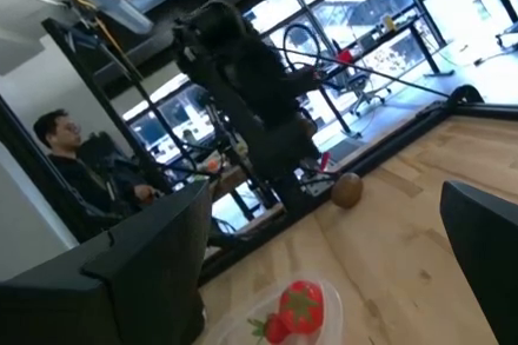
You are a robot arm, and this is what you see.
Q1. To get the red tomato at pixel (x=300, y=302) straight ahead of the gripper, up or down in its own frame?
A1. down

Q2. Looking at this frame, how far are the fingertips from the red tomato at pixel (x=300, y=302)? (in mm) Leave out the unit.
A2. 342

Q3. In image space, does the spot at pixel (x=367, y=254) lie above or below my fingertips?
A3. below

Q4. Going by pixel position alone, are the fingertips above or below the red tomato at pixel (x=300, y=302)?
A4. above

